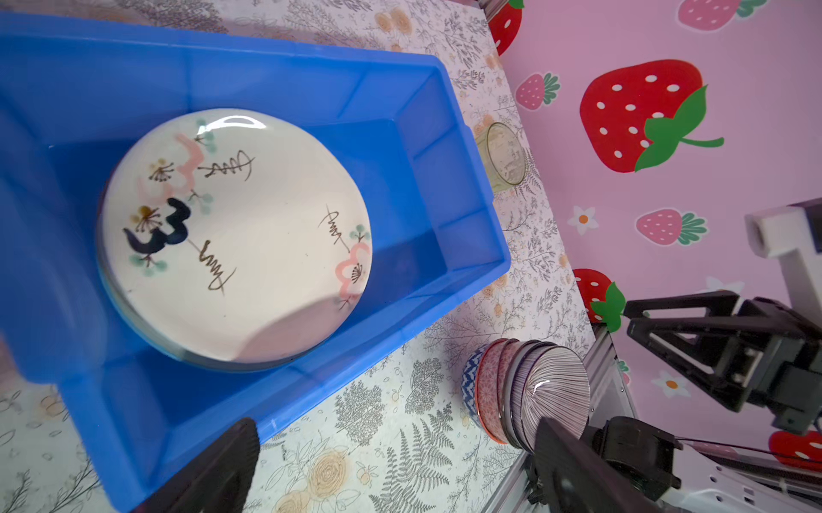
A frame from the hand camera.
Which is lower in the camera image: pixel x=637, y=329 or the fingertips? The fingertips are lower in the camera image.
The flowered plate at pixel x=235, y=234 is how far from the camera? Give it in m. About 0.242 m from the camera.
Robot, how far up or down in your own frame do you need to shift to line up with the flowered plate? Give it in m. Looks like 0.004 m up.
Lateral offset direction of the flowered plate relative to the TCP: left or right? Easy: left.
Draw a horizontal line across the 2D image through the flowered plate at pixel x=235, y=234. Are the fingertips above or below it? In the 2D image, the fingertips are below the flowered plate at pixel x=235, y=234.
